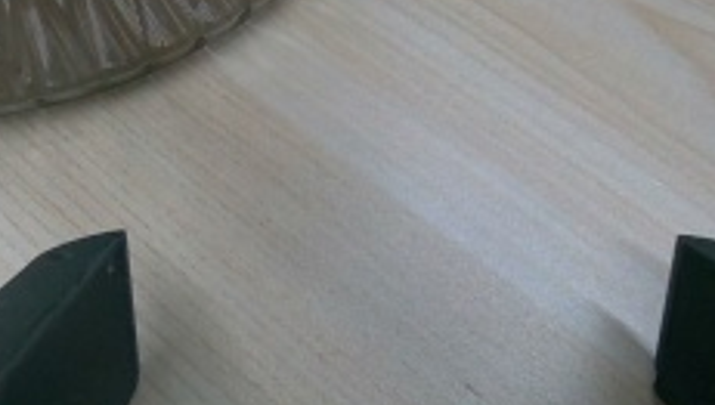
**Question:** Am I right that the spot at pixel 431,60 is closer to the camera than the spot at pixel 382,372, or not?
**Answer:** no

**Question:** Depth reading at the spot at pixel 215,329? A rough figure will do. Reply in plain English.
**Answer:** Estimated at 11 centimeters.

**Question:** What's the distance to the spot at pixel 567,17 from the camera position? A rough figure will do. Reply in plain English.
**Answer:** Roughly 14 centimeters.

